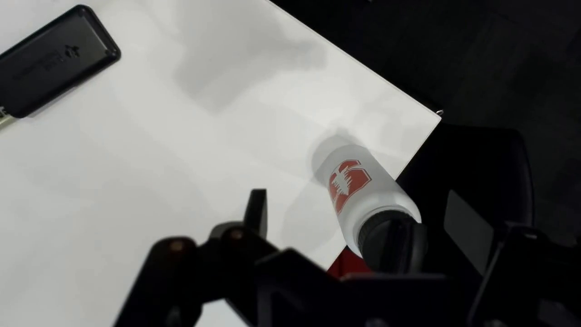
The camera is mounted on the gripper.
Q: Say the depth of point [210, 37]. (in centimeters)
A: 49.3 cm
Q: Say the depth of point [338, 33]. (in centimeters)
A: 117.8 cm
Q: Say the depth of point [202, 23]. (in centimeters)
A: 48.6 cm
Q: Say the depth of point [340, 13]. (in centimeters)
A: 115.9 cm
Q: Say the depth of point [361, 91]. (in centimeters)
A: 52.8 cm
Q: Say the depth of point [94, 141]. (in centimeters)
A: 53.8 cm
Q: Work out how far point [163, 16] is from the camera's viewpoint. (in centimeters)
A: 48.1 cm
